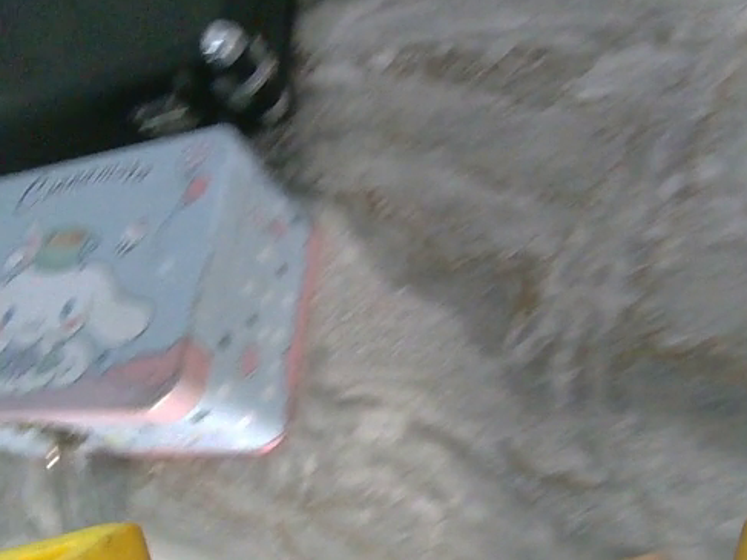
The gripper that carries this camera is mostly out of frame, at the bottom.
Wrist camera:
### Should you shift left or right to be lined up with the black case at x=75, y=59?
left

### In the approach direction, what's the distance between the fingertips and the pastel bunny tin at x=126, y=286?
0.153 meters

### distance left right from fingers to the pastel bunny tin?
0.125 meters to the left

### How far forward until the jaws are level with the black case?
0.322 meters

